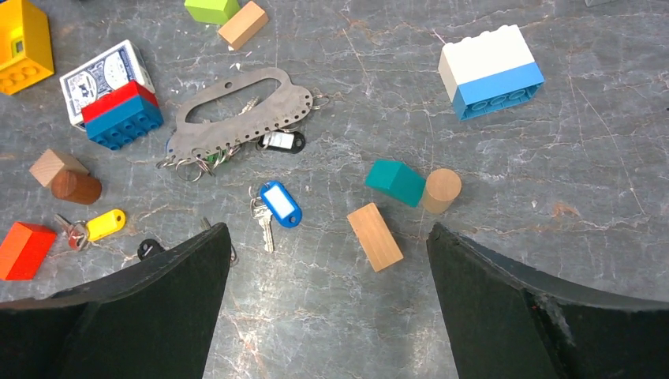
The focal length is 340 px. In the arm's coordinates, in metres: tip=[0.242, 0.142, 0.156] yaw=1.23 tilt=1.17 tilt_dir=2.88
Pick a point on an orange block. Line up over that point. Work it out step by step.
Orange block: pixel (31, 237)
Where the gripper would land: (361, 257)
Gap right in the picture ≈ -0.313 m
Gap up in the picture ≈ 0.021 m
Picture right, in the arm's axes = (cos(yaw), sin(yaw)) = (cos(1.23), sin(1.23)) = (0.334, 0.942)
Picture up, in the arm's axes = (-sin(yaw), cos(yaw)) = (-0.942, 0.334)
Move = gap right × picture right + gap up × picture up = -0.313 × (0.334, 0.942) + 0.021 × (-0.942, 0.334) = (-0.124, -0.288) m
Goal = tip + move = (0.242, 0.142) + (-0.124, -0.288) = (0.118, -0.146) m
Distance to move = √((-0.124)² + (-0.288)²) = 0.314 m
Already lined up (within 0.02 m)? 0.314 ≥ 0.02, so no
